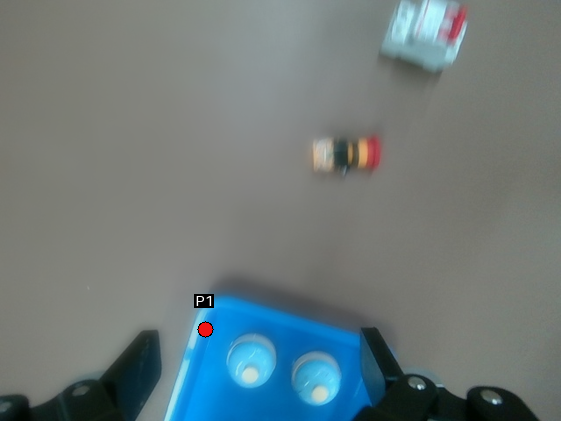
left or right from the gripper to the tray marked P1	Left
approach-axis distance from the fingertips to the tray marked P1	25 centimeters
